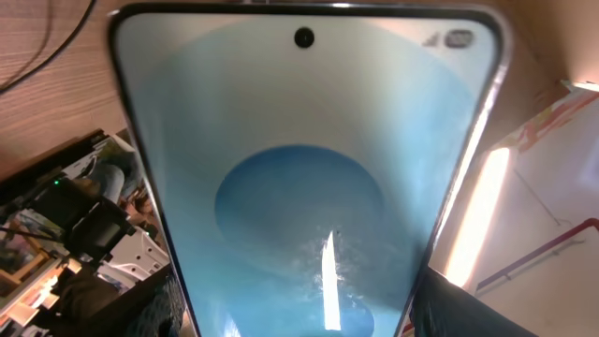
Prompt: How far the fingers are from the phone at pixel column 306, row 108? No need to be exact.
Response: 2 in from the fingertips.

